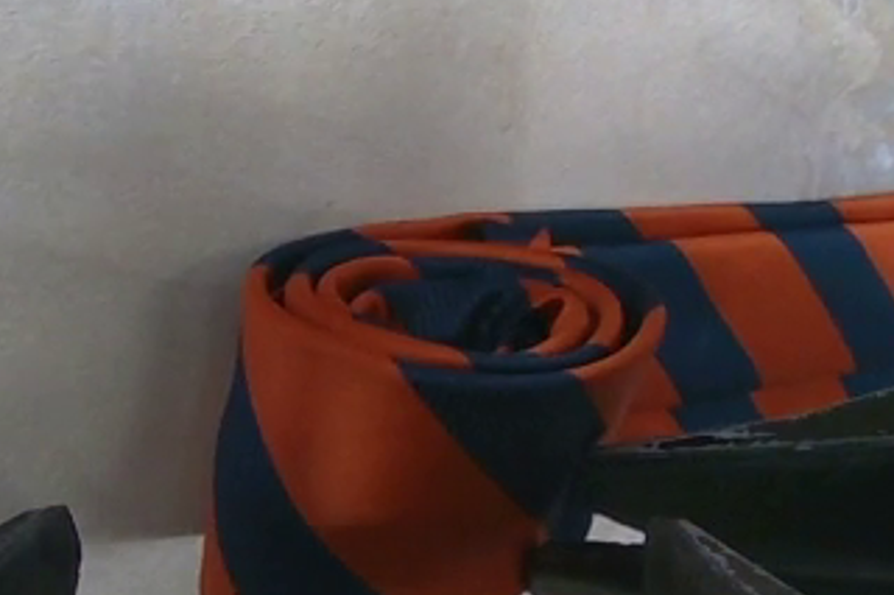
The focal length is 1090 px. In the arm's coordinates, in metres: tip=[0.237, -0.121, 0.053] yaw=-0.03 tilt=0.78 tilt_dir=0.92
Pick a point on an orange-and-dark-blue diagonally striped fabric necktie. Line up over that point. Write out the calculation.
Orange-and-dark-blue diagonally striped fabric necktie: pixel (431, 367)
Where the gripper would land: (337, 522)
Error right in the image ~ 0.010 m
Error up in the image ~ 0.022 m
Image right, in the arm's axes = (cos(yaw), sin(yaw)) = (cos(-0.03), sin(-0.03)) = (1.000, -0.030)
Image up, in the arm's axes = (-sin(yaw), cos(yaw)) = (0.030, 1.000)
Move = error right * image right + error up * image up = 0.010 * (1.000, -0.030) + 0.022 * (0.030, 1.000) = (0.011, 0.022) m
Goal = tip + move = (0.237, -0.121) + (0.011, 0.022) = (0.248, -0.099) m
Distance to move = sqrt(0.011**2 + 0.022**2) = 0.025 m
Lined up to begin with (within 0.02 m)? 0.025 >= 0.02, so no
